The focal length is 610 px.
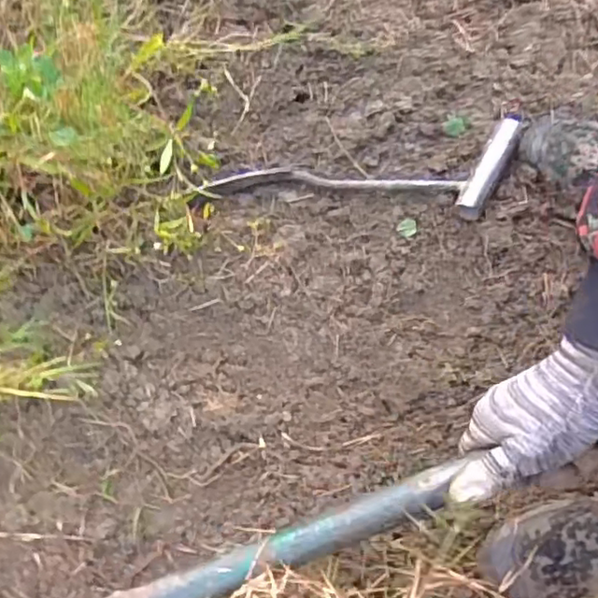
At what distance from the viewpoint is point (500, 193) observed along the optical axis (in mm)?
627

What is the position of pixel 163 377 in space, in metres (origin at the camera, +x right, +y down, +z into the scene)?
(-0.124, 0.071, 0.558)

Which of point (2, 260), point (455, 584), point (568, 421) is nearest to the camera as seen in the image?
point (568, 421)

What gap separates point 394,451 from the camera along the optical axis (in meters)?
0.528

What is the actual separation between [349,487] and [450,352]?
0.161 meters

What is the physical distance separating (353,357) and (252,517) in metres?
0.168

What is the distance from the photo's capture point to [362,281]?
59.9cm

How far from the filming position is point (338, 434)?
540 millimetres

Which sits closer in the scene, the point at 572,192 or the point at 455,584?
the point at 455,584

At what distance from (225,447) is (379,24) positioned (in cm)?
50.9

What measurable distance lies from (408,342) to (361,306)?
57 millimetres

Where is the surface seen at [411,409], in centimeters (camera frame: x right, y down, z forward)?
(10.1, 9.9, 54.7)

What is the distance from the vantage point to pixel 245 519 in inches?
20.29

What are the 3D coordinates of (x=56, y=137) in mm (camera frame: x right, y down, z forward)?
(-211, -140, 529)

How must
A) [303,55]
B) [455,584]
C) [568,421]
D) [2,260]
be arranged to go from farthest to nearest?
[303,55] > [2,260] > [455,584] > [568,421]

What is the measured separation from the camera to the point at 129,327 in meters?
0.582

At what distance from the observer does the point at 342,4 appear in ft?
2.380

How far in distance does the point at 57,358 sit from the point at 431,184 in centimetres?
39.9

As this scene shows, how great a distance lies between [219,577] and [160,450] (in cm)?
17.1

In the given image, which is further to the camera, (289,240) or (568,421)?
(289,240)

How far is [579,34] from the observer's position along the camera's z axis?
2.258 ft

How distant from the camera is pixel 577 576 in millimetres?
474

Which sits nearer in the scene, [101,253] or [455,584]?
[455,584]
